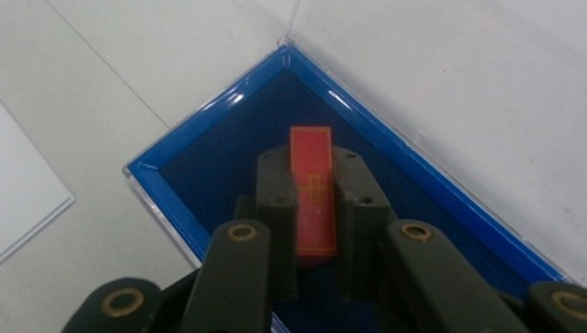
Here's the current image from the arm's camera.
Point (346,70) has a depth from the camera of 0.162 m.
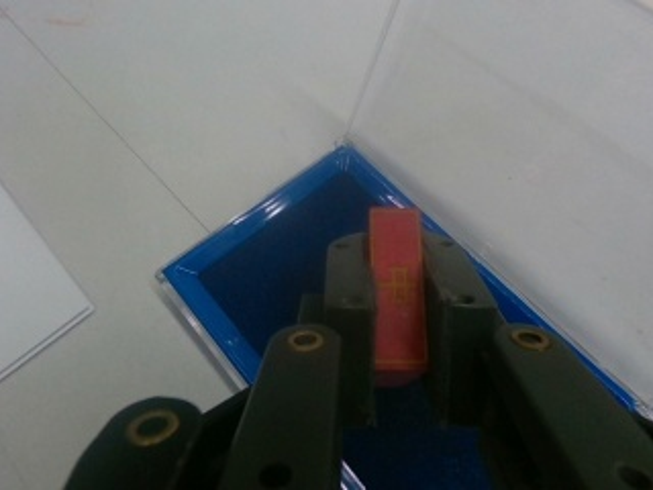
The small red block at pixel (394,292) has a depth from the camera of 0.091 m.
